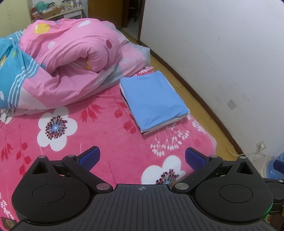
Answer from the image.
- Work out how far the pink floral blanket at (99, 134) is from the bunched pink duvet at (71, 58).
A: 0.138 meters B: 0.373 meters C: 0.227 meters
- B
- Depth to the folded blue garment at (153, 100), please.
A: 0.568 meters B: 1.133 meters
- A
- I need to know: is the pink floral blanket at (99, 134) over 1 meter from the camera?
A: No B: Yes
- A
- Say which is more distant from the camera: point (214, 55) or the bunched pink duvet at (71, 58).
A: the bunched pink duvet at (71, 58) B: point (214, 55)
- B
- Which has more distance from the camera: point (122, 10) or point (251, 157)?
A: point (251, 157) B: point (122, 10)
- B
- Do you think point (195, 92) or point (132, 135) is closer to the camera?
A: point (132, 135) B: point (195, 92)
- A
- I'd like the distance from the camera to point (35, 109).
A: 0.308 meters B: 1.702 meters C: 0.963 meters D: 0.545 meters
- D
